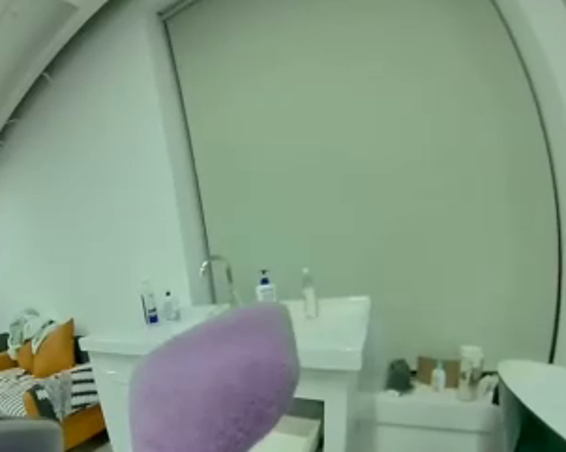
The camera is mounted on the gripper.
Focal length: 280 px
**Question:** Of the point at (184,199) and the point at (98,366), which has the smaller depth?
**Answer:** The closer one is the point at (98,366).

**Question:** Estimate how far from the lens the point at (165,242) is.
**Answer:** 128 cm from the camera.

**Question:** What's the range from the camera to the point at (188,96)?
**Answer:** Around 148 cm.

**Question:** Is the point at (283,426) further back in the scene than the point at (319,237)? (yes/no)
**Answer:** No

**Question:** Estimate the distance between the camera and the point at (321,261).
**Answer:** It's roughly 125 cm from the lens.

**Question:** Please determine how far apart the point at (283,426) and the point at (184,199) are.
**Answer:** Around 108 cm.

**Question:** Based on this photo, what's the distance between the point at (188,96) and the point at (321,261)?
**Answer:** Approximately 107 cm.

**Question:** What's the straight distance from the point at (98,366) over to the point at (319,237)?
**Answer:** Looks like 105 cm.

